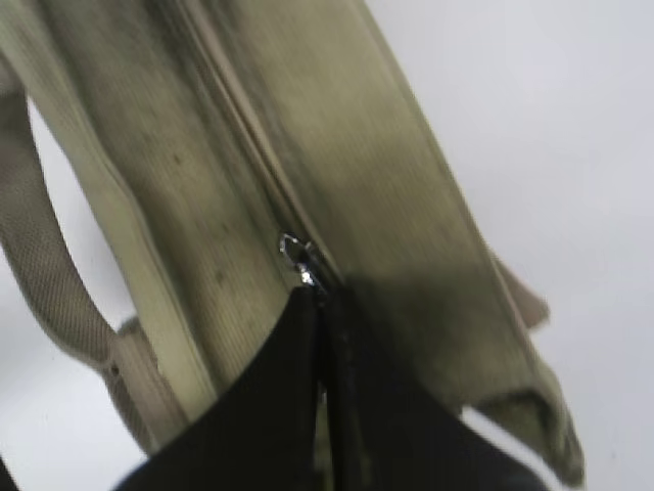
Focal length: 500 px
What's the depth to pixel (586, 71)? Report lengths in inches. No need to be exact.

11 in

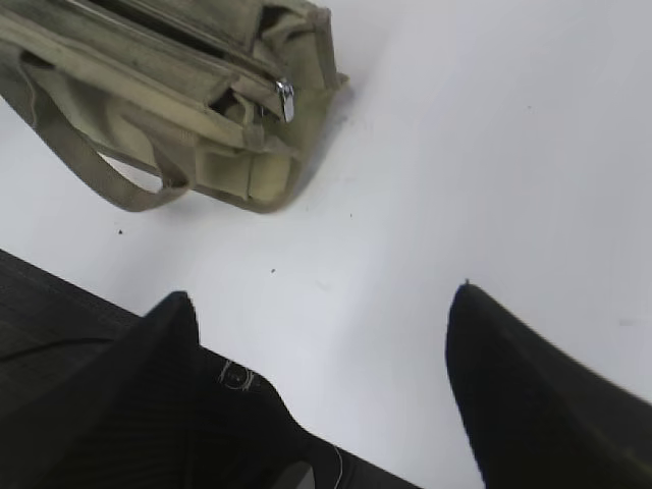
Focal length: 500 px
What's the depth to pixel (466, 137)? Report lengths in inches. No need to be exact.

15 in

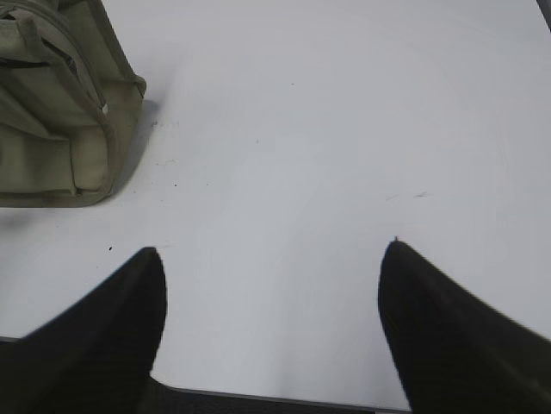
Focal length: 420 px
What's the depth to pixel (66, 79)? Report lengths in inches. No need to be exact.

14 in

